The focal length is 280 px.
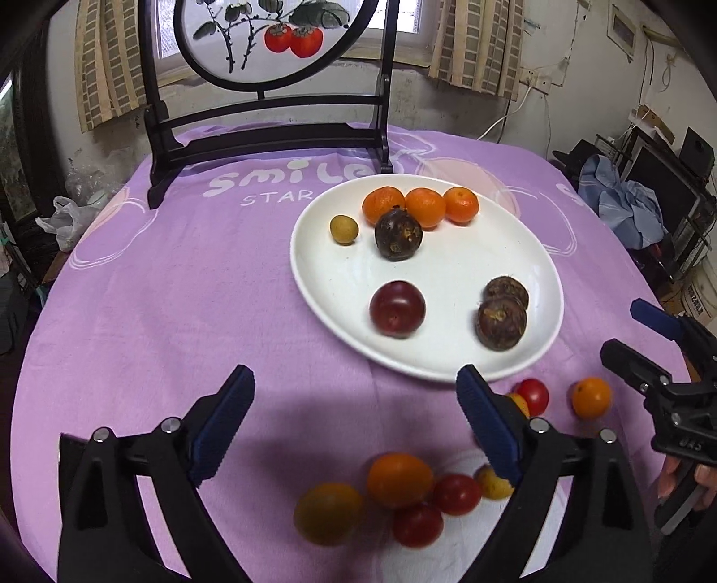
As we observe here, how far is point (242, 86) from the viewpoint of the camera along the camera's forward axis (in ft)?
0.906

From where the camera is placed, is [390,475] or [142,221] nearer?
[390,475]

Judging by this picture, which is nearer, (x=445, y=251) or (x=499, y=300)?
(x=499, y=300)

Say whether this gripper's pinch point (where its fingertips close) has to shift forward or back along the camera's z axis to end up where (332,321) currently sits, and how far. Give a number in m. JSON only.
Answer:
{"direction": "forward", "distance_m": 0.041}

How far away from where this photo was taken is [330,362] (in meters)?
0.191

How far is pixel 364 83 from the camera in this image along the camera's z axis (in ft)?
2.496

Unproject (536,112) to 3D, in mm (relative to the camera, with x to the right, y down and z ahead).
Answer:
(789, -791, 801)

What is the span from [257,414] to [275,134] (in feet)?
1.198

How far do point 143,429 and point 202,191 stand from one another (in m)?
0.308

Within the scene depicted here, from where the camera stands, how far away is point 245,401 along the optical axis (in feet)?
0.321

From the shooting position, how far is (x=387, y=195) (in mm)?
257

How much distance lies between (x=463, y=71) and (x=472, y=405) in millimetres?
877

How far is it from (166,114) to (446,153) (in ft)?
1.545

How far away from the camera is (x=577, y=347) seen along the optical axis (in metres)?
0.206

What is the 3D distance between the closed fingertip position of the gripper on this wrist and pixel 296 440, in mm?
72

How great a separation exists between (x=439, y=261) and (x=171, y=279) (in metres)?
0.262

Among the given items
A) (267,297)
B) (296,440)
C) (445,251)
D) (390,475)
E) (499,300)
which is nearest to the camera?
(390,475)

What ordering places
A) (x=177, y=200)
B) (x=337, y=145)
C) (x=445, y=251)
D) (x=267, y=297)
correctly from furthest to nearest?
(x=337, y=145)
(x=177, y=200)
(x=445, y=251)
(x=267, y=297)

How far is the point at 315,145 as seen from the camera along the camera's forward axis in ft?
1.182

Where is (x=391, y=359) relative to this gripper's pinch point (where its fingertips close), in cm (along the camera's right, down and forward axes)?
(2.2, 0.3, 2.6)

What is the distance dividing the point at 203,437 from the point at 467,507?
0.148m

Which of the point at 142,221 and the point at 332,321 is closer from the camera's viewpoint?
the point at 332,321

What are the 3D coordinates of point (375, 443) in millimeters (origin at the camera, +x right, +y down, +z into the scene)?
(13, 95, 157)

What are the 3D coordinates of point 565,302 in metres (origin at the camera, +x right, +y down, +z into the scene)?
(0.233, 0.008, 0.239)

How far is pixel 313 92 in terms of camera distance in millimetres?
769

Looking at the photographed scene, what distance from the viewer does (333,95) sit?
0.303m

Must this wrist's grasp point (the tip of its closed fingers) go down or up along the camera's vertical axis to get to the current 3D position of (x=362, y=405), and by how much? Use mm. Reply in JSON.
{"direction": "down", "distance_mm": 38}
